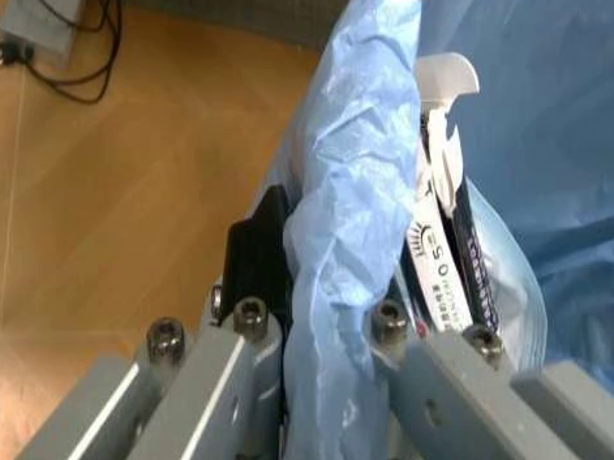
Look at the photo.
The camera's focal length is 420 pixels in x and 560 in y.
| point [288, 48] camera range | 116.4 cm |
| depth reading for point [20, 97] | 80.9 cm |
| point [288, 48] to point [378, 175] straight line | 114.0 cm |
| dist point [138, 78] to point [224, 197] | 29.0 cm |
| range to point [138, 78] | 93.9 cm |
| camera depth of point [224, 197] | 95.4 cm |
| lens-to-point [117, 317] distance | 78.3 cm |
